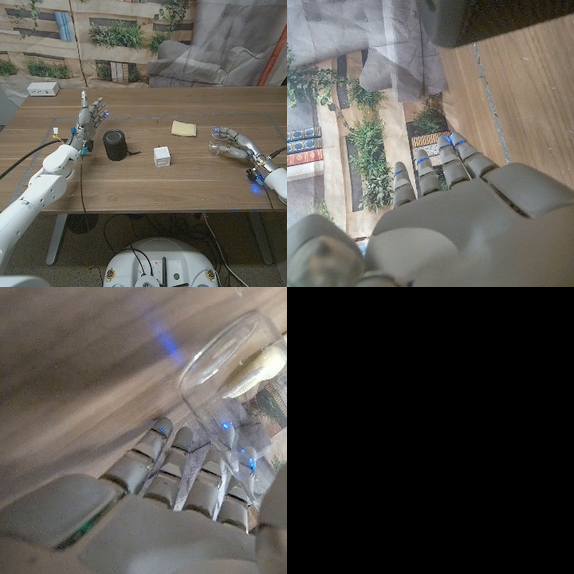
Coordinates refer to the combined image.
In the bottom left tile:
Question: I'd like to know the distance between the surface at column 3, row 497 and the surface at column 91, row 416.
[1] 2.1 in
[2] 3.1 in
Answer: [1]

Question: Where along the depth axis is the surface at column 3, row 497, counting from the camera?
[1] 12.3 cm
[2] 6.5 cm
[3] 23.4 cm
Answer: [1]

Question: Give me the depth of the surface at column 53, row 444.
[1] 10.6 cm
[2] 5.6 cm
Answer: [1]

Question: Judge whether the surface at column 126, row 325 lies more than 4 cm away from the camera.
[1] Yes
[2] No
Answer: [1]

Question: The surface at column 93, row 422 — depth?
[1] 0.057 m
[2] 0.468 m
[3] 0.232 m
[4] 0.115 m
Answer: [4]

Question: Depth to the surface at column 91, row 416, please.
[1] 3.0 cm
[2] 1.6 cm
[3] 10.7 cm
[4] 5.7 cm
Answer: [3]

